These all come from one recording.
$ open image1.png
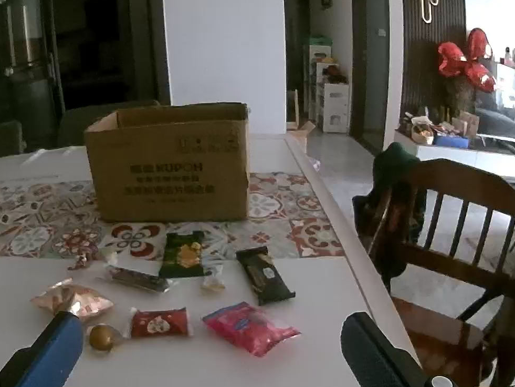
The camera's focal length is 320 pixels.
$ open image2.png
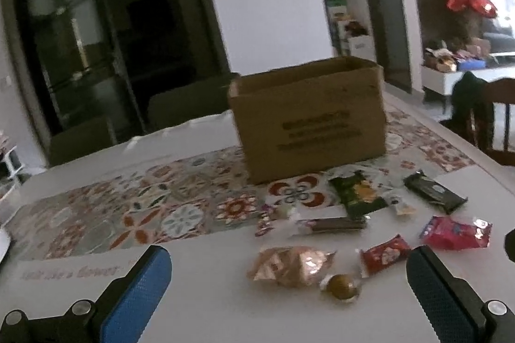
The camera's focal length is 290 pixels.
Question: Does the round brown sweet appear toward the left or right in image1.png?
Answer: left

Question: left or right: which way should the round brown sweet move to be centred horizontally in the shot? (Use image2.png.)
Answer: left

